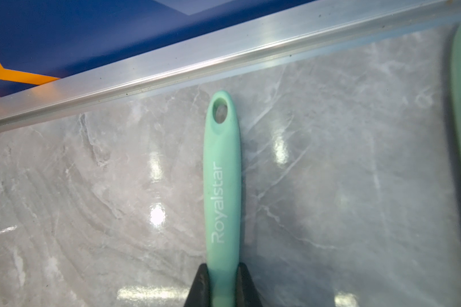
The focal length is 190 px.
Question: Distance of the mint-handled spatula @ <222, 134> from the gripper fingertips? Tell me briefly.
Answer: roughly 6.4 centimetres

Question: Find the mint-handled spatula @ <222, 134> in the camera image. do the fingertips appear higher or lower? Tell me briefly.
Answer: In the camera image, the fingertips appear lower than the mint-handled spatula @ <222, 134>.

